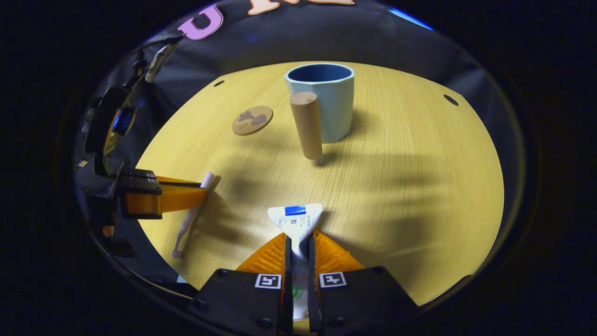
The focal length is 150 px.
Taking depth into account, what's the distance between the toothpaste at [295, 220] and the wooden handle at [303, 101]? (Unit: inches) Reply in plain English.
Approximately 4.4 in.

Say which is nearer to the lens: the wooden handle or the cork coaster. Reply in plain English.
The wooden handle is nearer.

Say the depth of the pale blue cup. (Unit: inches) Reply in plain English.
About 6.5 in.

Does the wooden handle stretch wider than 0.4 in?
Yes

